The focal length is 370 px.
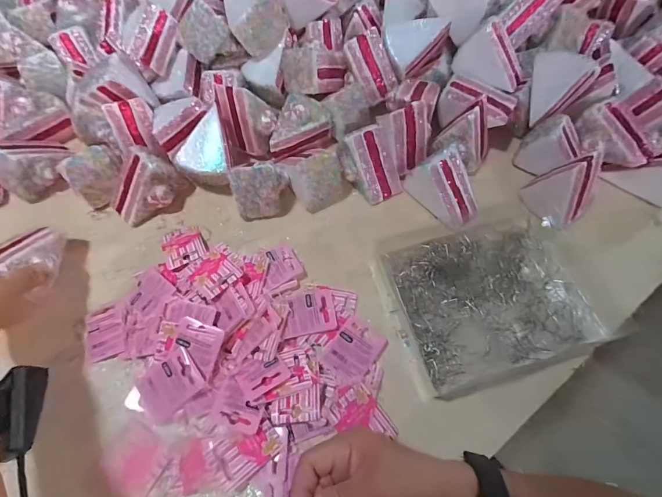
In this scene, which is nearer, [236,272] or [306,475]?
[306,475]

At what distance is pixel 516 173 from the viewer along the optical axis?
52.3 cm

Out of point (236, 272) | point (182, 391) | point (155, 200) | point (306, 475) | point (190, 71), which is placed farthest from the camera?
point (190, 71)

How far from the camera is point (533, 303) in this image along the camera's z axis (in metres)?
0.433

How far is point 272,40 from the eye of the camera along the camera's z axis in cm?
52.3

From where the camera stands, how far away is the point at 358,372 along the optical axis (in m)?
0.379

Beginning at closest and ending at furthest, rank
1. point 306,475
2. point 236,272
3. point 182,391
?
point 306,475
point 182,391
point 236,272

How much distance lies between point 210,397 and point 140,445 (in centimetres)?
7.9

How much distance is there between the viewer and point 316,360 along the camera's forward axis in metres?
0.387

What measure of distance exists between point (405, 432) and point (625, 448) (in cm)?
130.0

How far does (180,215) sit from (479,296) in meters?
0.380

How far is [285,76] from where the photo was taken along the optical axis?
523mm

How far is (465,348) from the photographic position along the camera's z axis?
406mm

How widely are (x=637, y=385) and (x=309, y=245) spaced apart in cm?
128.5

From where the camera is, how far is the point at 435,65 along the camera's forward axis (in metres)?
0.535

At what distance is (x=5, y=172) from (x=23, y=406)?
292 mm

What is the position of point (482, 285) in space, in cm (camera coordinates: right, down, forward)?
(17.7, 4.4, 43.8)

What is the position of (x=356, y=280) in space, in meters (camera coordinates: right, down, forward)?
(0.031, 0.039, 0.448)

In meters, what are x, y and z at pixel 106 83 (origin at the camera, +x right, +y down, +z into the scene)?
(-0.272, -0.199, 0.454)

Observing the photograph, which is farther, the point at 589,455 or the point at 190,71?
the point at 589,455

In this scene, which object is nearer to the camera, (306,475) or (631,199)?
(306,475)

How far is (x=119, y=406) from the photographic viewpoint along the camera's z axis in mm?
374

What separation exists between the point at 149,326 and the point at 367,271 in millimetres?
244
